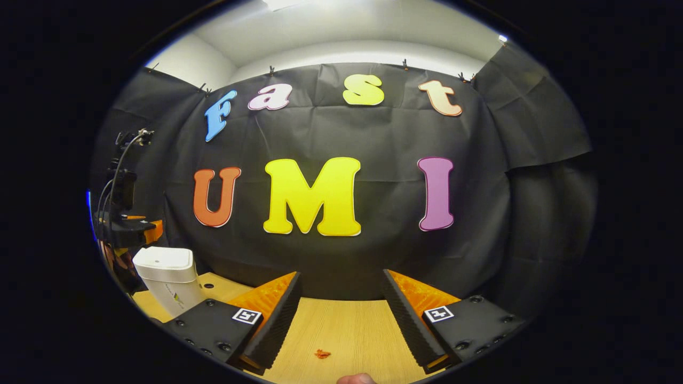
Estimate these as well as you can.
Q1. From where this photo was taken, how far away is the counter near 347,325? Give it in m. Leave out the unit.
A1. 0.436

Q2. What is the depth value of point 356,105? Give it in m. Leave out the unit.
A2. 0.655

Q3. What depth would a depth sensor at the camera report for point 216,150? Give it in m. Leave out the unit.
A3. 0.660

